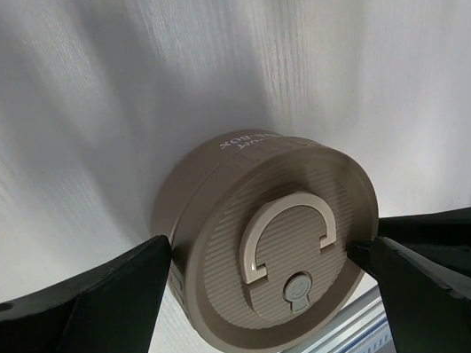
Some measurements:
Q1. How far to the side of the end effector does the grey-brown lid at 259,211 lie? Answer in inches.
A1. Roughly 0.2 in left for the grey-brown lid at 259,211.

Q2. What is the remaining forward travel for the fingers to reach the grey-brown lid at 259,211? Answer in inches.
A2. That'd be 0.5 in.

